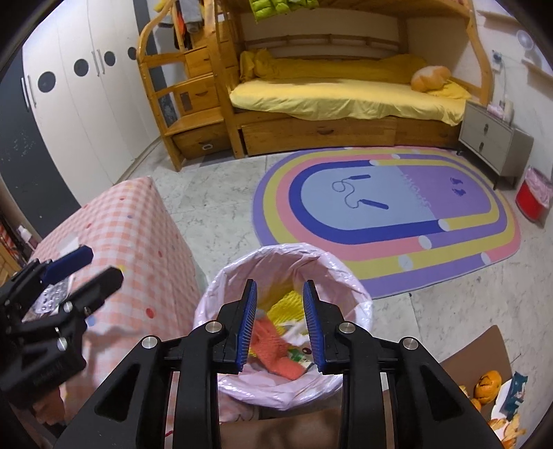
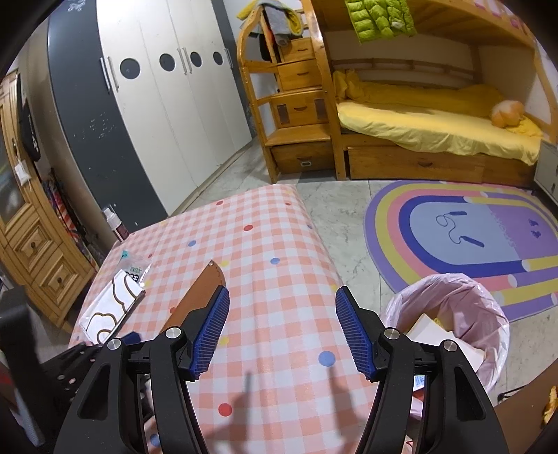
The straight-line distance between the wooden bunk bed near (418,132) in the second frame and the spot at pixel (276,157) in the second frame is 910 millimetres.
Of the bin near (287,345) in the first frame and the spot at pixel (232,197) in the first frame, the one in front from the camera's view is the bin near (287,345) in the first frame.
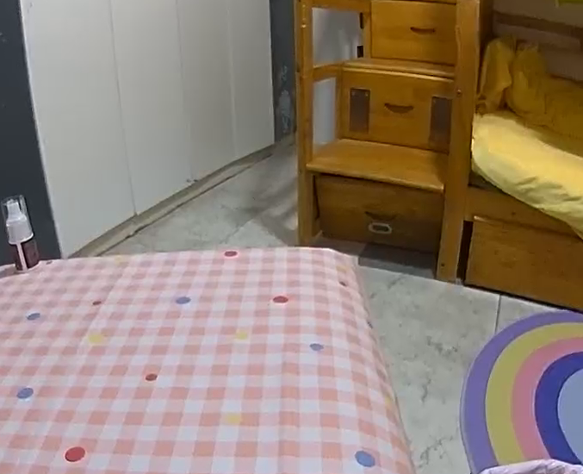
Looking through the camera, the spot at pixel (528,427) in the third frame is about 918 millimetres away.
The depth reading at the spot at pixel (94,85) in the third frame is 1538 millimetres.
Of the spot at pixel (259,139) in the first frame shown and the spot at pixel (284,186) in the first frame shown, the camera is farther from the spot at pixel (259,139) in the first frame shown.
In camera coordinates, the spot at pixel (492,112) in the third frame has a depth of 1967 millimetres.
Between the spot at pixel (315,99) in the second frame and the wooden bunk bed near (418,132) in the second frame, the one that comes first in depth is the wooden bunk bed near (418,132) in the second frame.
